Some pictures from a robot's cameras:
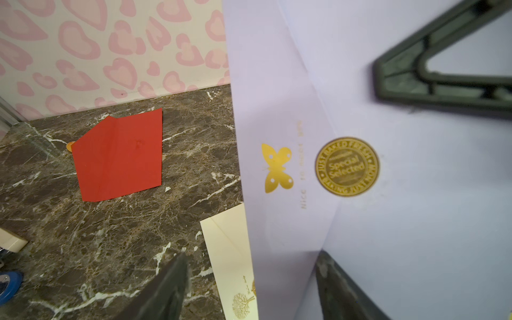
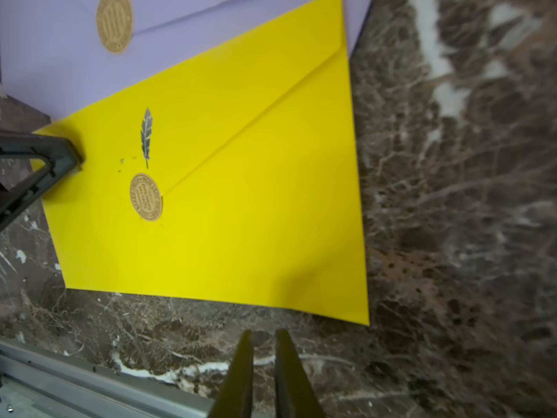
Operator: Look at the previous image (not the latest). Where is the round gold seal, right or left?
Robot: right
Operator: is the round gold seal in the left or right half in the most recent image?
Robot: left
